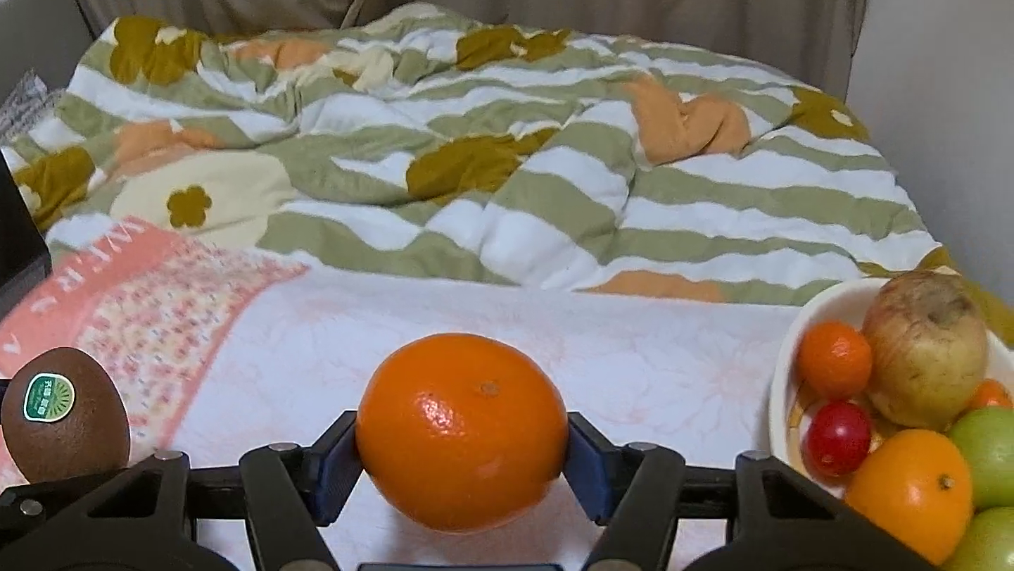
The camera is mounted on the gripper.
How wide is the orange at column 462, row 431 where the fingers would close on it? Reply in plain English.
The real width of the orange at column 462, row 431 is roughly 2.0 in.
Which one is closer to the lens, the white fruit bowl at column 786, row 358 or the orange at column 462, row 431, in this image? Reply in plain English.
Comparing the white fruit bowl at column 786, row 358 with the orange at column 462, row 431, the nearer to the camera is the orange.
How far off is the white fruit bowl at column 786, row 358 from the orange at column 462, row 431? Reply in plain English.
The Euclidean distance from the orange at column 462, row 431 to the white fruit bowl at column 786, row 358 measures 5.9 in.
